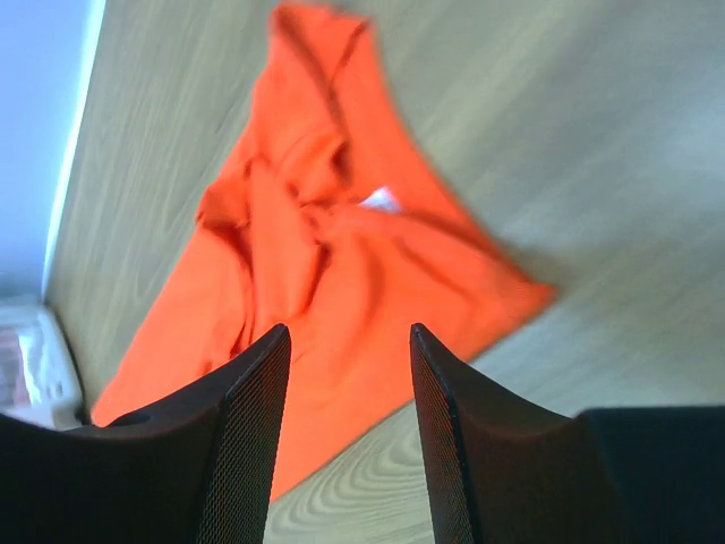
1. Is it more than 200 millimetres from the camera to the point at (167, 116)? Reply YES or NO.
YES.
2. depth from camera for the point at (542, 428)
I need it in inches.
Approximately 2.6 inches.
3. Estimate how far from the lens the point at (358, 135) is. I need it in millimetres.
Approximately 238 millimetres.
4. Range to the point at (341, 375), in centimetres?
Approximately 26.1 centimetres.
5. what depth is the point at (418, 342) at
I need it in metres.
Approximately 0.128 metres.
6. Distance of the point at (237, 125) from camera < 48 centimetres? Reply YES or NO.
YES.
